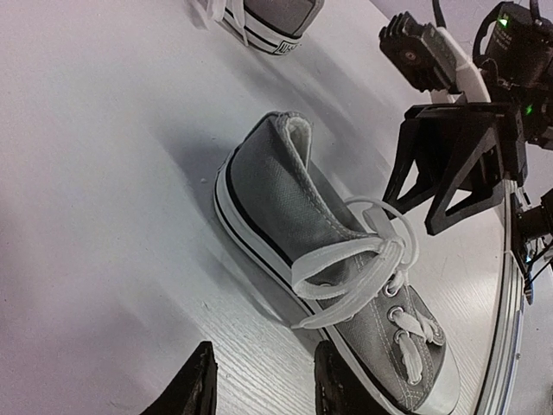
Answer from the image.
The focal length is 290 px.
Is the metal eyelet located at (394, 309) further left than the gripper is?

No.

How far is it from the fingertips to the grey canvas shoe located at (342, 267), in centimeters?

5.7 cm.

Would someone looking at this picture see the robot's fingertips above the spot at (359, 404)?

Yes.

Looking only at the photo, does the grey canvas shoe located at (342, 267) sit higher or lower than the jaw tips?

Higher.

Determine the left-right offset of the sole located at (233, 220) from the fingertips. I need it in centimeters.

Left by 1.9 cm.

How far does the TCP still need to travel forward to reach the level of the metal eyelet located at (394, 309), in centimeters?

4.7 cm.

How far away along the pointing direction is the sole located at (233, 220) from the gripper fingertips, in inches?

2.9 in.

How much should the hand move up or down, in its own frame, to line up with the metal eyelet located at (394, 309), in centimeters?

Down by 3.2 cm.

